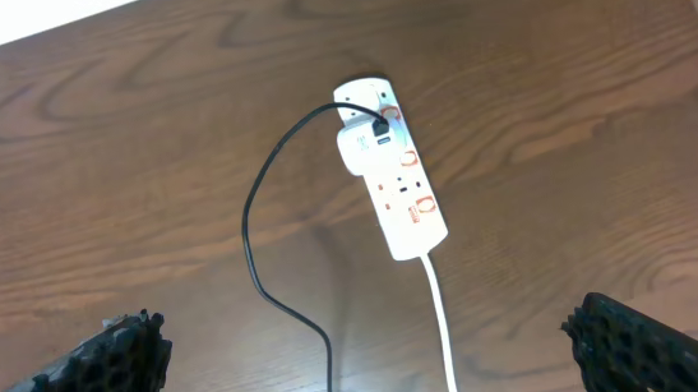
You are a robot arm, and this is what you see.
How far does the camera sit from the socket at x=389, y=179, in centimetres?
45.1 cm
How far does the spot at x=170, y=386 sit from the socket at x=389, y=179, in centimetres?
33.2 cm
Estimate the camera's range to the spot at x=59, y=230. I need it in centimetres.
49.2 cm
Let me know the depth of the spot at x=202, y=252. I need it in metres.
0.478 m
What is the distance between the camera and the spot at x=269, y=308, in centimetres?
46.5 cm
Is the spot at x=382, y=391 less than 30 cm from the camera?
No
